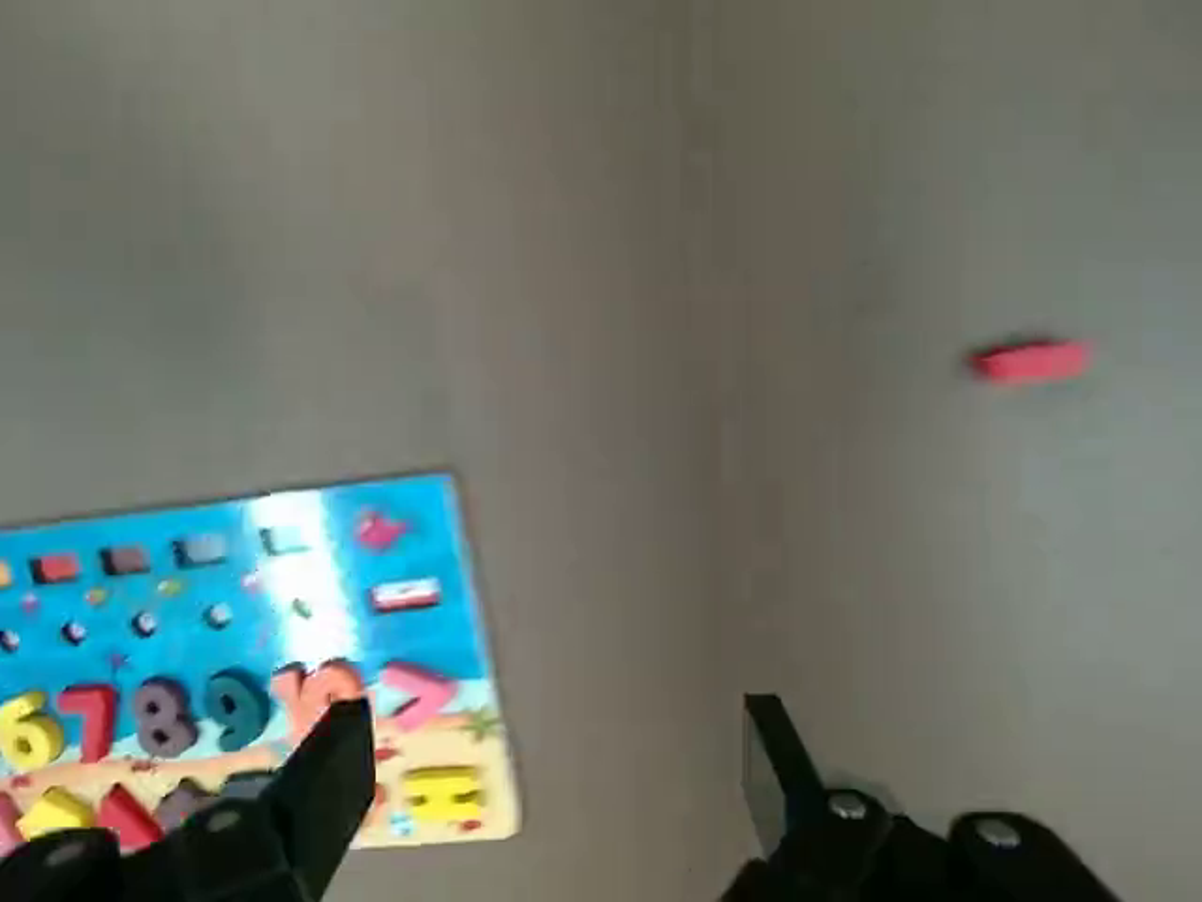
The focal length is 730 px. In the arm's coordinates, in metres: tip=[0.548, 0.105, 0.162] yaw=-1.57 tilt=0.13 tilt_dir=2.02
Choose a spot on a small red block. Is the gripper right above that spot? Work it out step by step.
Small red block: pixel (1054, 361)
Going straight down, the gripper lands at: (627, 519)
Gap right in the image ≈ 0.161 m
Gap up in the image ≈ 0.067 m
Image right, in the arm's axes = (cos(yaw), sin(yaw)) = (cos(-1.57), sin(-1.57)) = (0.001, -1.000)
Image up, in the arm's axes = (-sin(yaw), cos(yaw)) = (1.000, 0.001)
Move = gap right × image right + gap up × image up = 0.161 × (0.001, -1.000) + 0.067 × (1.000, 0.001) = (0.067, -0.161) m
New position = tip + move = (0.548, 0.105) + (0.067, -0.161) = (0.615, -0.056) m
Length of the move = √(0.067² + (-0.161)²) = 0.174 m
Lined up (within 0.02 m)? 0.174 ≥ 0.02, so no
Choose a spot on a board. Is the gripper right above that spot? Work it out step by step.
Board: pixel (181, 639)
Going straight down, the gripper lands at: (627, 519)
Gap right in the image ≈ -0.213 m
Gap up in the image ≈ -0.064 m
Image right, in the arm's axes = (cos(yaw), sin(yaw)) = (cos(-1.57), sin(-1.57)) = (0.001, -1.000)
Image up, in the arm's axes = (-sin(yaw), cos(yaw)) = (1.000, 0.001)
Move = gap right × image right + gap up × image up = -0.213 × (0.001, -1.000) + (-0.064) × (1.000, 0.001) = (-0.064, 0.213) m
New position = tip + move = (0.548, 0.105) + (-0.064, 0.213) = (0.484, 0.318) m
Length of the move = √((-0.064)² + 0.213²) = 0.222 m
Lined up (within 0.02 m)? 0.222 ≥ 0.02, so no
